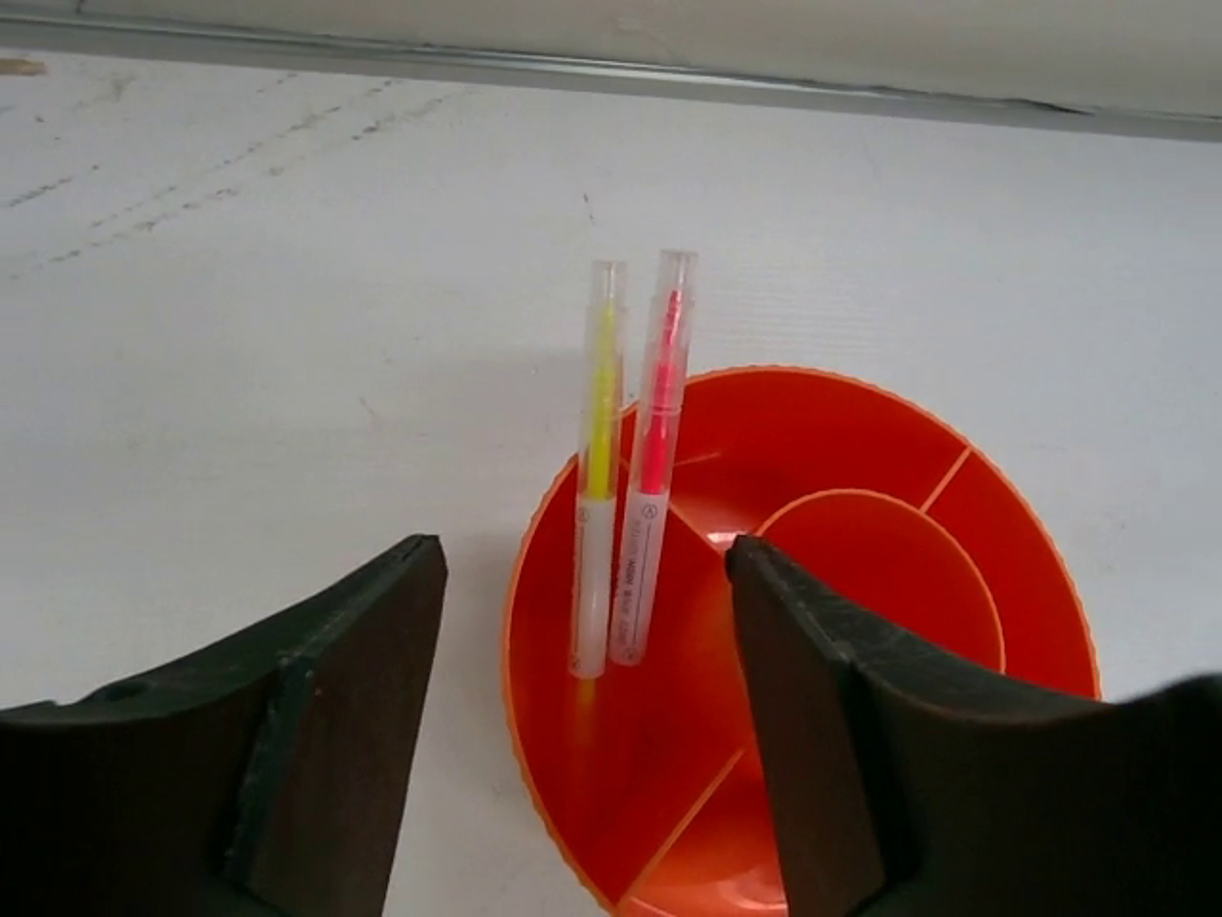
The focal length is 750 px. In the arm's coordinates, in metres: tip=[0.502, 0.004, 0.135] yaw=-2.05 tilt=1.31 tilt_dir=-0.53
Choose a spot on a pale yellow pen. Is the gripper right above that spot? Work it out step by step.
Pale yellow pen: pixel (598, 501)
Going straight down, the gripper lands at: (572, 584)
Gap right in the image ≈ 0.005 m
Gap up in the image ≈ 0.017 m
Image right, in the arm's axes = (cos(yaw), sin(yaw)) = (cos(-2.05), sin(-2.05)) = (-0.461, -0.887)
Image up, in the arm's axes = (-sin(yaw), cos(yaw)) = (0.887, -0.461)
Move = gap right × image right + gap up × image up = 0.005 × (-0.461, -0.887) + 0.017 × (0.887, -0.461) = (0.013, -0.012) m
New position = tip + move = (0.502, 0.004) + (0.013, -0.012) = (0.515, -0.008) m
Distance to move = √(0.013² + (-0.012)²) = 0.018 m
Lined up (within 0.02 m)? 0.018 < 0.02, so yes
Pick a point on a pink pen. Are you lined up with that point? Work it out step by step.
Pink pen: pixel (653, 478)
Going straight down, the gripper lands at: (572, 584)
Gap right in the image ≈ 0.015 m
Gap up in the image ≈ 0.018 m
Image right, in the arm's axes = (cos(yaw), sin(yaw)) = (cos(-2.05), sin(-2.05)) = (-0.461, -0.887)
Image up, in the arm's axes = (-sin(yaw), cos(yaw)) = (0.887, -0.461)
Move = gap right × image right + gap up × image up = 0.015 × (-0.461, -0.887) + 0.018 × (0.887, -0.461) = (0.009, -0.022) m
New position = tip + move = (0.502, 0.004) + (0.009, -0.022) = (0.511, -0.018) m
Distance to move = √(0.009² + (-0.022)²) = 0.024 m
Lined up (within 0.02 m)? 0.024 ≥ 0.02, so no
